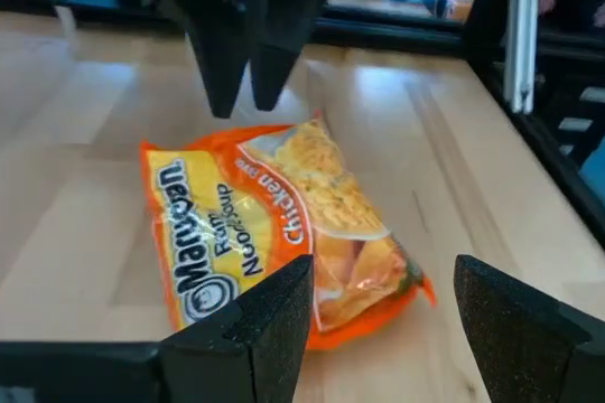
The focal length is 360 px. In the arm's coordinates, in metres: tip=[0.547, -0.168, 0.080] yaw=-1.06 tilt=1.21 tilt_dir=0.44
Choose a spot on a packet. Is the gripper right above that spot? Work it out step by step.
Packet: pixel (279, 235)
Going straight down, the gripper lands at: (343, 375)
Offset right in the picture ≈ -0.037 m
Offset up in the picture ≈ 0.049 m
Picture right, in the arm's axes = (cos(yaw), sin(yaw)) = (cos(-1.06), sin(-1.06)) = (0.489, -0.872)
Picture up, in the arm's axes = (-sin(yaw), cos(yaw)) = (0.872, 0.489)
Move = offset right * picture right + offset up * picture up = -0.037 * (0.489, -0.872) + 0.049 * (0.872, 0.489) = (0.025, 0.056) m
New position = tip + move = (0.547, -0.168) + (0.025, 0.056) = (0.572, -0.112) m
Length of the move = sqrt(0.025^2 + 0.056^2) = 0.061 m
Lined up (within 0.02 m)? 0.061 >= 0.02, so no
